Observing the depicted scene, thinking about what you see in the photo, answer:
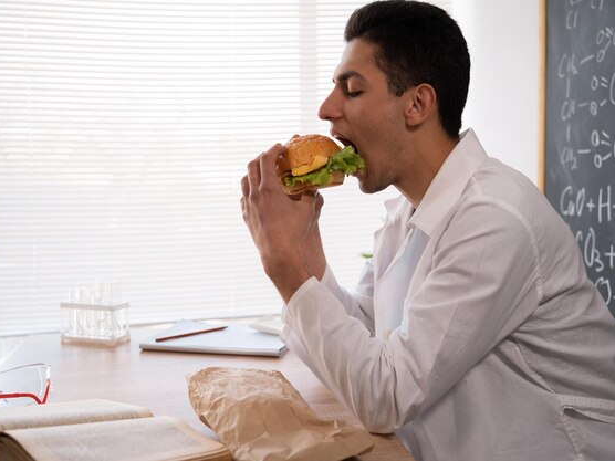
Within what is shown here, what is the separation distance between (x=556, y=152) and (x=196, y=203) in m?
1.80

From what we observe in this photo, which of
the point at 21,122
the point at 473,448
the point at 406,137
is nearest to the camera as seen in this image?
the point at 473,448

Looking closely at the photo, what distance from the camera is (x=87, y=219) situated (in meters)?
3.79

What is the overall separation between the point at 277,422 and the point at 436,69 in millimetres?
945

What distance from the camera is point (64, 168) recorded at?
3751mm

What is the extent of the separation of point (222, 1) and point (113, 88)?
28.3 inches

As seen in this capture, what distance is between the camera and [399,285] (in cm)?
172

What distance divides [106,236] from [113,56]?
894 millimetres

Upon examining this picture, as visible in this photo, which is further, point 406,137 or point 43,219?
point 43,219

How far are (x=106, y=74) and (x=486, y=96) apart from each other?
1990 mm

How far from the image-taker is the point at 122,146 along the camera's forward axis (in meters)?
3.82

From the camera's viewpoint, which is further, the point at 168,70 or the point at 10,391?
the point at 168,70

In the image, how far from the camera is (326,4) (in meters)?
4.06

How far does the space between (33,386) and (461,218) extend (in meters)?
0.97

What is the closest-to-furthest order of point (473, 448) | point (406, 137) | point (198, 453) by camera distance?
1. point (198, 453)
2. point (473, 448)
3. point (406, 137)

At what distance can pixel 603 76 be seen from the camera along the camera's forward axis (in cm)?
288

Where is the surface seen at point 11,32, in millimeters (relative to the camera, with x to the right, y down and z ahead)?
(-1413, -946, 3626)

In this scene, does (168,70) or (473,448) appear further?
(168,70)

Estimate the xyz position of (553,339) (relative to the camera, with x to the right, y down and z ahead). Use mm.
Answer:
(492, 219, 1502)

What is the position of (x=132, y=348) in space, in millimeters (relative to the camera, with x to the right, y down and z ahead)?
(-496, 335, 2143)

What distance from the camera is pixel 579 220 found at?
312cm

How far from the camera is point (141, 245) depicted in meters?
3.88

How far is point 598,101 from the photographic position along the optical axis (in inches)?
115
